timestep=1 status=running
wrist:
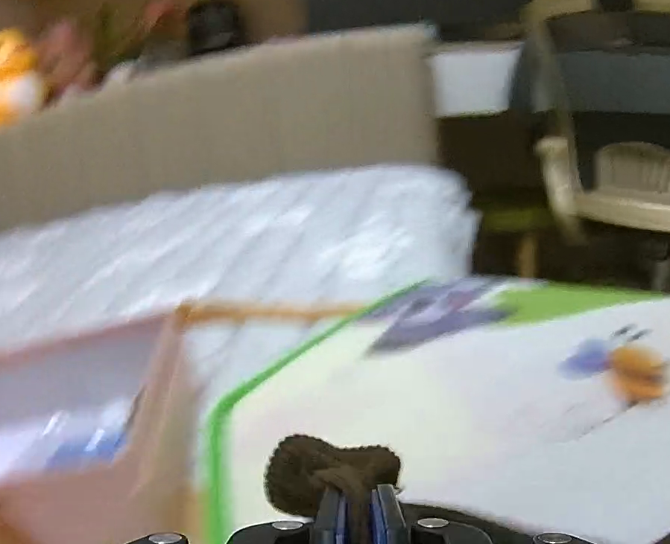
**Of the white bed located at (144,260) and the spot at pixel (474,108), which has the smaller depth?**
The white bed located at (144,260).

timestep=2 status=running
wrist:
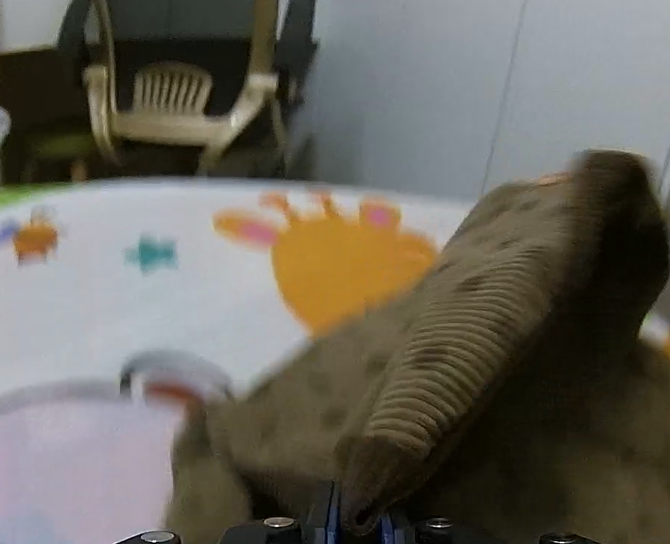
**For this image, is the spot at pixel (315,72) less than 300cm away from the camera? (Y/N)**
Y.

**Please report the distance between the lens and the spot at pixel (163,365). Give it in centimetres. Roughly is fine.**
30cm.

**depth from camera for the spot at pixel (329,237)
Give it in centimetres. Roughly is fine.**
47cm.

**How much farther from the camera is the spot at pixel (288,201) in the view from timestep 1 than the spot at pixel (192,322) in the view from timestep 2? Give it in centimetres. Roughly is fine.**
49cm.

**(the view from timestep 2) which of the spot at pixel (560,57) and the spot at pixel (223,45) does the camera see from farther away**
The spot at pixel (223,45).

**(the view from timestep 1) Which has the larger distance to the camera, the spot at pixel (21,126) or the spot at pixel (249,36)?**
The spot at pixel (249,36).

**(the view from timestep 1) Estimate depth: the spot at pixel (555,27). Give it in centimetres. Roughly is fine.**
107cm.

